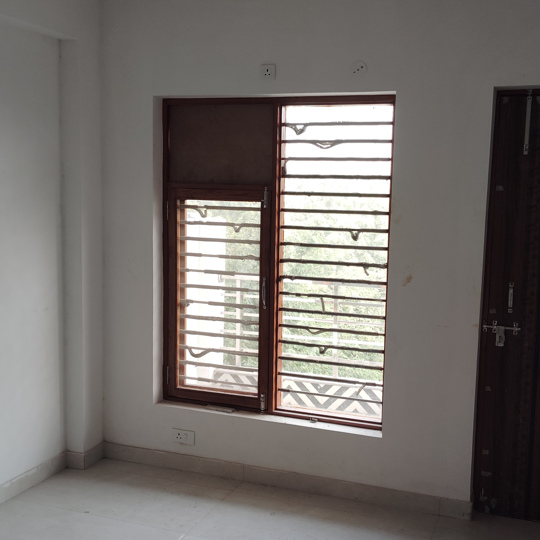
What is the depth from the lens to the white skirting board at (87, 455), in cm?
485.6
